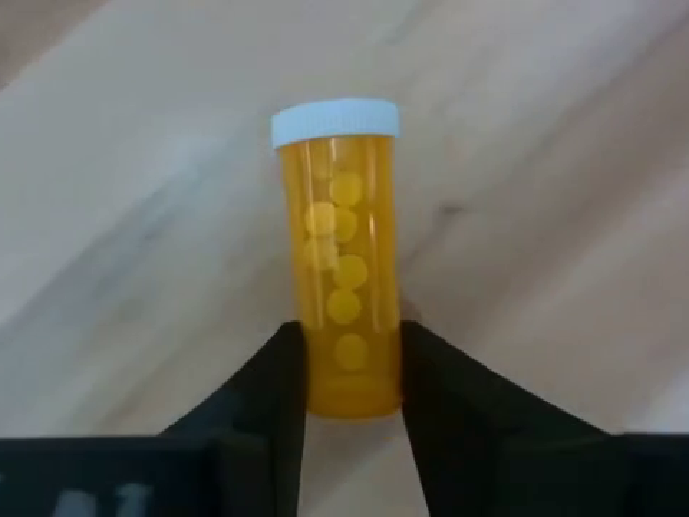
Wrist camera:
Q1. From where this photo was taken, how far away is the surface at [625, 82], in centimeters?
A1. Somewhere near 12.6cm.

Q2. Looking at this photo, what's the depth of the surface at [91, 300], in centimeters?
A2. That's 10.9cm.

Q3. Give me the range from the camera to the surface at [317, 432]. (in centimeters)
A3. About 11.7cm from the camera.

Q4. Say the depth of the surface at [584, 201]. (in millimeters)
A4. Looks like 125mm.

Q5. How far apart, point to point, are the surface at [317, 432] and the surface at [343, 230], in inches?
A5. About 2.1in, straight-line.

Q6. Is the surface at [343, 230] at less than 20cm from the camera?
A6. yes

